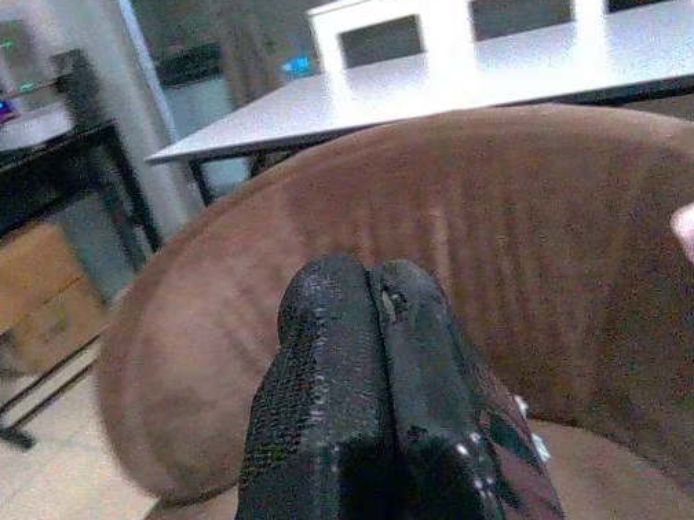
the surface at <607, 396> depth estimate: 62.6 cm.
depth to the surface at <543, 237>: 64.3 cm.
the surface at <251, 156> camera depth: 102.7 cm.
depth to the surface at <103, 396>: 67.8 cm.
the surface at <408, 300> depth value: 7.6 cm.
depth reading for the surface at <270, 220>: 76.2 cm.
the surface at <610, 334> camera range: 60.5 cm.
